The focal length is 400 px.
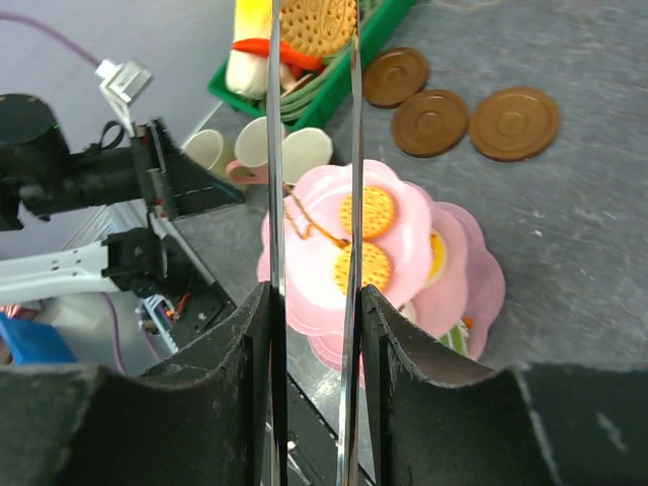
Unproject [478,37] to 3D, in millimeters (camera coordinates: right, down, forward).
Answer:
(237, -313, 596)

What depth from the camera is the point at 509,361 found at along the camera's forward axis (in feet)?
1.461

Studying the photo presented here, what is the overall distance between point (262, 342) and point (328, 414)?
44.1 centimetres

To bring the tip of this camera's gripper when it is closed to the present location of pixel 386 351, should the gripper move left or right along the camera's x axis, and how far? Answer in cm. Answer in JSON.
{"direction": "right", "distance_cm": 1.7}

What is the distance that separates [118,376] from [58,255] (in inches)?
23.59

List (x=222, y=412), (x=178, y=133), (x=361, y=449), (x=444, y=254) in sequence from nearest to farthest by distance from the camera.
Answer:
(x=222, y=412)
(x=444, y=254)
(x=361, y=449)
(x=178, y=133)

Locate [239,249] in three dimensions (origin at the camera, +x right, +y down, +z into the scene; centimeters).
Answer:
(-13.6, 0.8, 65.1)

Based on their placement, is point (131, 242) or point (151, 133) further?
point (131, 242)

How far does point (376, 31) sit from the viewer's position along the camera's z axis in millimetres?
626

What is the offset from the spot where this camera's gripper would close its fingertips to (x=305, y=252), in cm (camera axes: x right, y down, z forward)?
(-1.3, -1.0, 20.3)

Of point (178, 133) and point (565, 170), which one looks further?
point (178, 133)

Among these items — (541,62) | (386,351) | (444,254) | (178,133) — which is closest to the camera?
(386,351)

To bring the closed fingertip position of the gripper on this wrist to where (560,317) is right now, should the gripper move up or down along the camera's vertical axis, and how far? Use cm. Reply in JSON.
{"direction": "down", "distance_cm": 6.4}

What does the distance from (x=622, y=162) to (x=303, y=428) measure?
50.9cm

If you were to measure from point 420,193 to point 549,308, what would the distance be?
248 millimetres

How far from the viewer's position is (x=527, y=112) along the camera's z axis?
52.0 centimetres

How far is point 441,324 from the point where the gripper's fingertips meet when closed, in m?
0.263

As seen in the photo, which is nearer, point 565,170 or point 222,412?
point 222,412

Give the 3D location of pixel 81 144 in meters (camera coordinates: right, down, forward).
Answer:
(-0.451, -0.188, 0.736)

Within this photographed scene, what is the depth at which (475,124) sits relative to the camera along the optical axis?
0.544 meters

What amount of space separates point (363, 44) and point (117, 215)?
57.3 cm

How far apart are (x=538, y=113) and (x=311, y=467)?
537mm

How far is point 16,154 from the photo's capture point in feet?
1.056

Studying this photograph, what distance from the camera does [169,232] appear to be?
2.392 feet

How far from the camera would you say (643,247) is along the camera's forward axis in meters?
0.429

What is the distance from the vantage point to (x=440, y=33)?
62.7 centimetres

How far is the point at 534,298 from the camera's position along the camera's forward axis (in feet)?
1.496
